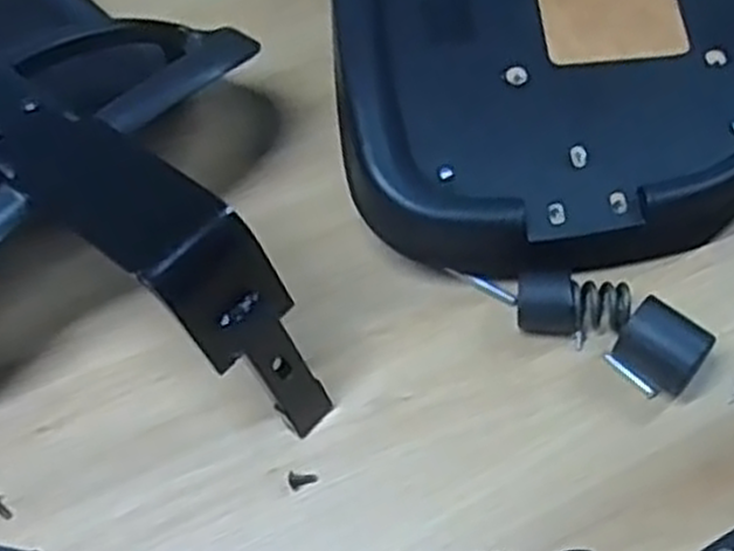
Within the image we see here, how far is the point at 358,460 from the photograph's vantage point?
2.269ft

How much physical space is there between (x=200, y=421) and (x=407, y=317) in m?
0.192

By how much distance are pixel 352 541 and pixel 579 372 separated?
23.1 cm

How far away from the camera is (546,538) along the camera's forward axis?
2.073 feet

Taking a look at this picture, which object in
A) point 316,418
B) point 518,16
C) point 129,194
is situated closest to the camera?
point 129,194

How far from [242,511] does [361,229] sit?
0.260 metres

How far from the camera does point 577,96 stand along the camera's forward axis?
2.556ft

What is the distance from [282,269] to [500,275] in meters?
0.184

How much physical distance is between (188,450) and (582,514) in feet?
1.042

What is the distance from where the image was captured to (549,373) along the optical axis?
713 millimetres

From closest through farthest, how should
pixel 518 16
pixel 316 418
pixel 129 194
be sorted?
pixel 129 194, pixel 316 418, pixel 518 16

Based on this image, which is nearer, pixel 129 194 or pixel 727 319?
pixel 129 194

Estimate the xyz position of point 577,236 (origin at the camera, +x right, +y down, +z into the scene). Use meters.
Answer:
(0.174, -0.031, 0.717)

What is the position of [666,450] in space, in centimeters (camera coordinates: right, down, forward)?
(23.7, 13.7, 66.0)

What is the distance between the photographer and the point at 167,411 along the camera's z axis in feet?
2.425

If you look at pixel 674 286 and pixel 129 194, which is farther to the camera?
pixel 674 286

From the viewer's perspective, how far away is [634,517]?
63.4 cm

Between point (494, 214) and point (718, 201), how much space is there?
0.188 m

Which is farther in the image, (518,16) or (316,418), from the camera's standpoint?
(518,16)

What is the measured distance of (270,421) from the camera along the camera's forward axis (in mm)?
721

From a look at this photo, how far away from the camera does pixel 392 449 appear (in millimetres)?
693

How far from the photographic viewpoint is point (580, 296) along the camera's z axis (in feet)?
2.365

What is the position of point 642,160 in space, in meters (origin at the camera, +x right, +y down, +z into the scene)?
(0.233, -0.096, 0.739)
